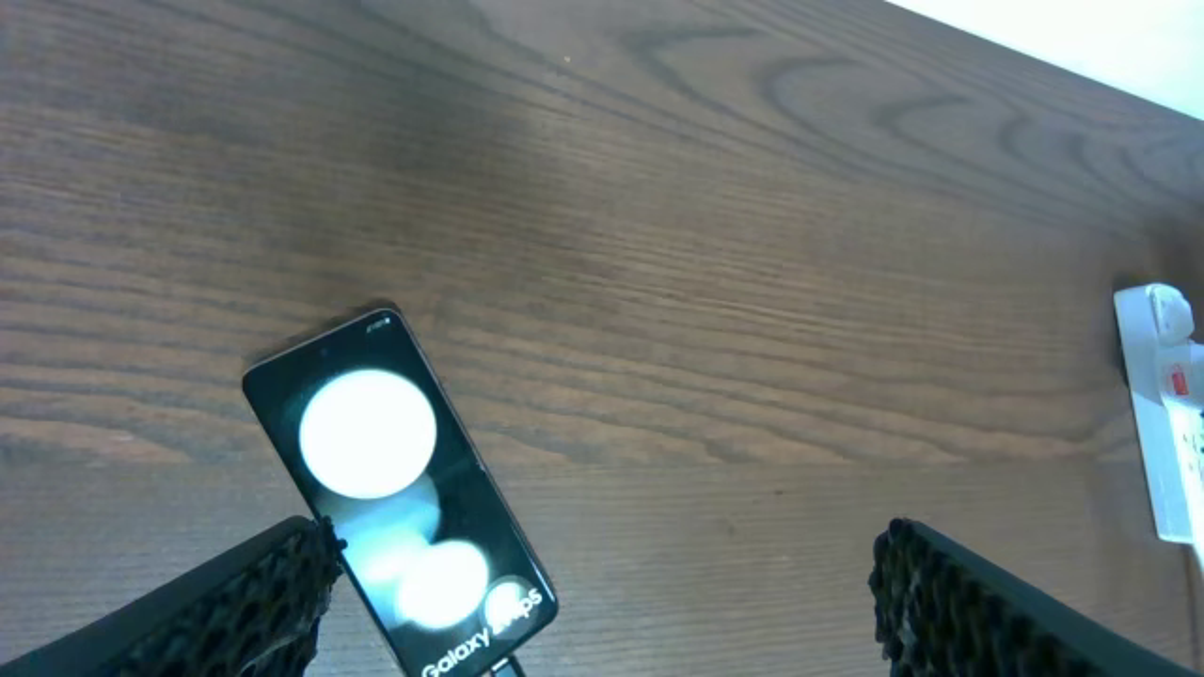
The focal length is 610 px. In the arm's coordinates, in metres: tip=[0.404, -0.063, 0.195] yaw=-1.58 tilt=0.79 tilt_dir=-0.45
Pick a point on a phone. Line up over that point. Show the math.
Phone: pixel (362, 424)
Spot straight below the gripper: (428, 511)
Offset right in the image ≈ -0.030 m
Offset up in the image ≈ 0.037 m
Image right, in the arm's axes = (cos(yaw), sin(yaw)) = (cos(-1.58), sin(-1.58)) = (-0.009, -1.000)
Image up, in the arm's axes = (-sin(yaw), cos(yaw)) = (1.000, -0.009)
Move = offset right × image right + offset up × image up = -0.030 × (-0.009, -1.000) + 0.037 × (1.000, -0.009) = (0.037, 0.030) m
Goal = tip + move = (0.404, -0.063) + (0.037, 0.030) = (0.441, -0.033) m
Length of the move = √(0.037² + 0.030²) = 0.048 m
Already lined up (within 0.02 m)? 0.048 ≥ 0.02, so no
